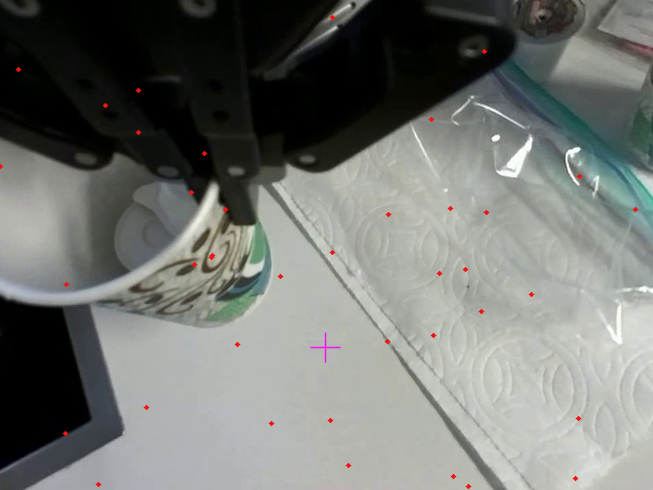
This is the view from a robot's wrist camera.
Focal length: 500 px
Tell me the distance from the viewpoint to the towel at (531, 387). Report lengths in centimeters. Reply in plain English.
Roughly 27.2 cm.

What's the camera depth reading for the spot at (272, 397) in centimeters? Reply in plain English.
About 29.4 cm.

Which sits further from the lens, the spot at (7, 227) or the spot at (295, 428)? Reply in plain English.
Looks like the spot at (295, 428).

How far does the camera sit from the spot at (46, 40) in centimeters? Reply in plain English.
7.5 cm.

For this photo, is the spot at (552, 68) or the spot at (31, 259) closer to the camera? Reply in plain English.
The spot at (31, 259) is the nearer one.

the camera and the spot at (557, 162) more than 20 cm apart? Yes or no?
Yes.

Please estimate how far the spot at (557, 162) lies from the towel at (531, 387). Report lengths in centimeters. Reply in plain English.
About 14.4 cm apart.

